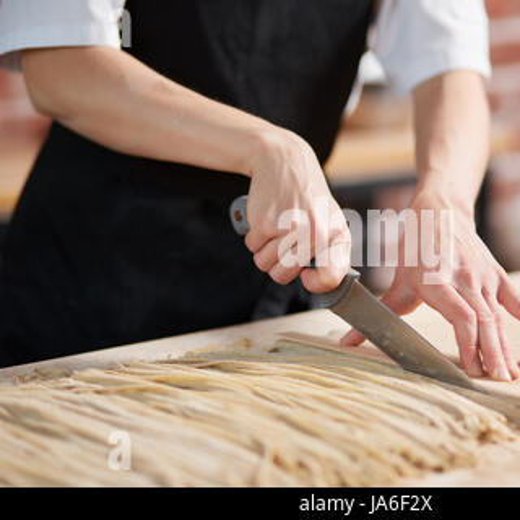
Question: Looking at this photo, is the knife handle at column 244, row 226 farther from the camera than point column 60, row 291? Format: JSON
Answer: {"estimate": false}

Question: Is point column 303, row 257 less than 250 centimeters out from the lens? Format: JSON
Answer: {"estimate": true}

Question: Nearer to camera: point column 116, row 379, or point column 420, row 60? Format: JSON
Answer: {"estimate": "point column 116, row 379"}

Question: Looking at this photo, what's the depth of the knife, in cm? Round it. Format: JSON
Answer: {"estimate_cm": 118}

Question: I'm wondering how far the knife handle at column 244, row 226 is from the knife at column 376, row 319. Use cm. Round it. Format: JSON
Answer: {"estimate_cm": 15}

